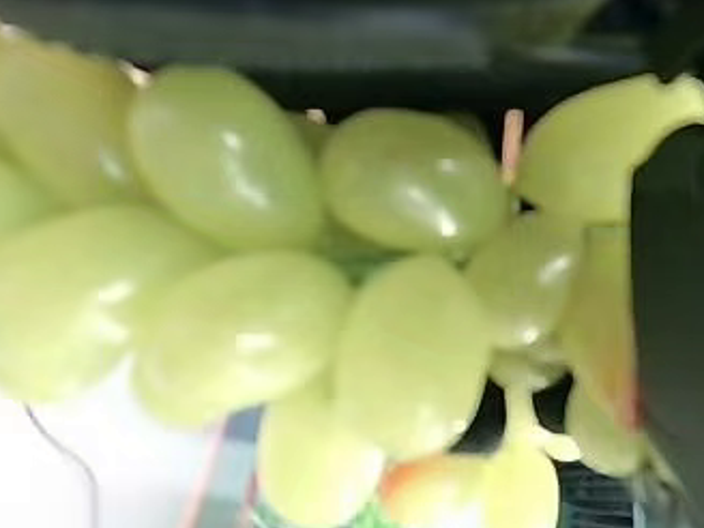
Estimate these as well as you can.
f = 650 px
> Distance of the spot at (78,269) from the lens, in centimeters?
8.9 cm
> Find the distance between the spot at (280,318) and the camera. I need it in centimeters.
8.9 cm
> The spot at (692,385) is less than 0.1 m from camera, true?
Yes
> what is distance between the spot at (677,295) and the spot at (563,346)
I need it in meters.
0.028 m
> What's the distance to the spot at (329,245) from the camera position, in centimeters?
10.0 cm
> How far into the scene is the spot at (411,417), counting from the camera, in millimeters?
83 mm
